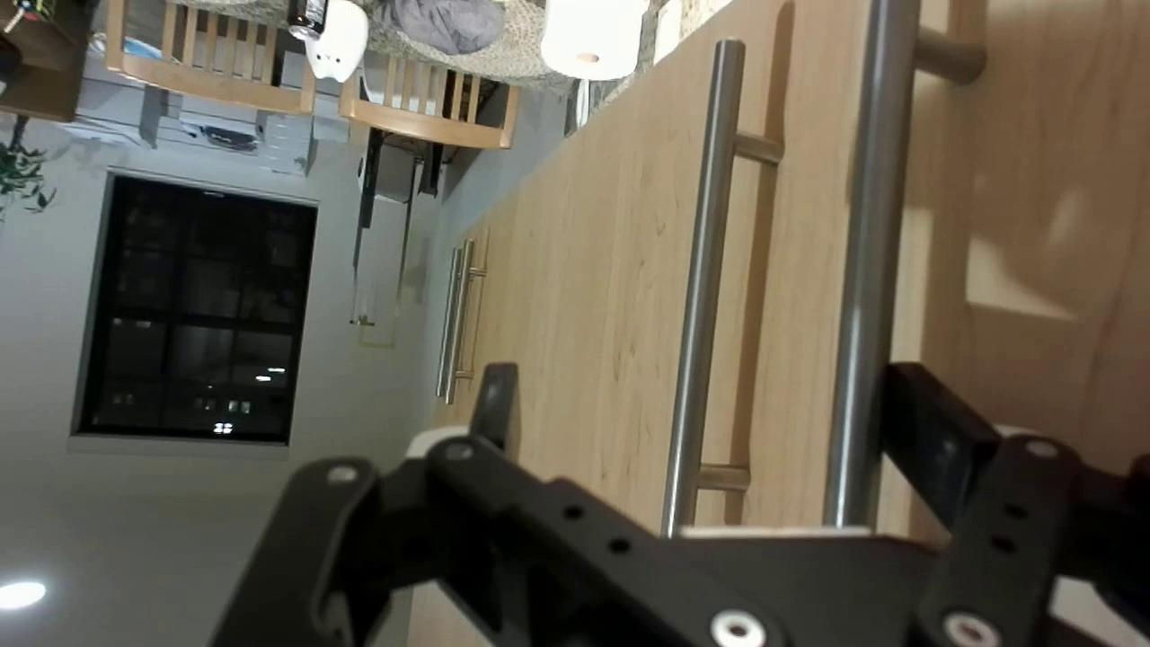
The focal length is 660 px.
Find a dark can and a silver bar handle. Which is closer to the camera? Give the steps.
Dark can: at (309, 28), depth: about 118.1 cm
Silver bar handle: at (449, 322), depth: about 89.5 cm
Depths: 89.5 < 118.1
Answer: silver bar handle
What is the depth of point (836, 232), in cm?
22.3
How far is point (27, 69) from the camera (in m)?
3.433
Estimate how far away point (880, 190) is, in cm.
15.4
